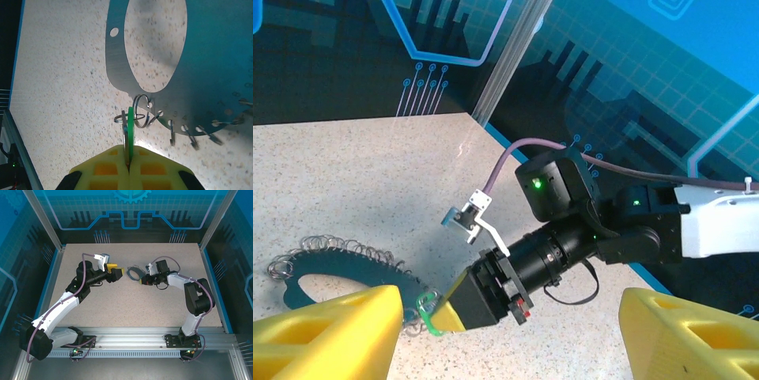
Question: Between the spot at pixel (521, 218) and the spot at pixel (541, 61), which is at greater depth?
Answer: the spot at pixel (541, 61)

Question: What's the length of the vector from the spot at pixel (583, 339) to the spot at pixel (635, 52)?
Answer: 57.7 cm

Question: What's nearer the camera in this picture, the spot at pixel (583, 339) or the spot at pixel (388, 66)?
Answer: the spot at pixel (583, 339)

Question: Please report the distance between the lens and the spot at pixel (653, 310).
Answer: 7.4 cm

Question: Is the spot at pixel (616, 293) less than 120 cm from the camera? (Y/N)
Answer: Y

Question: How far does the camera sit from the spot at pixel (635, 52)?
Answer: 65.2 cm

